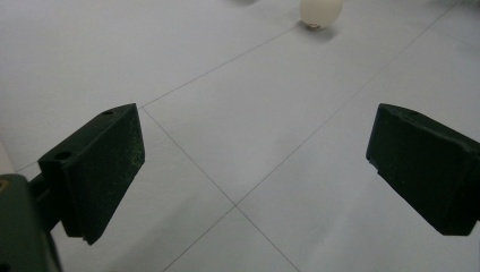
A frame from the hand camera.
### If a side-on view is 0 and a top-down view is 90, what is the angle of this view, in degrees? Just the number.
52

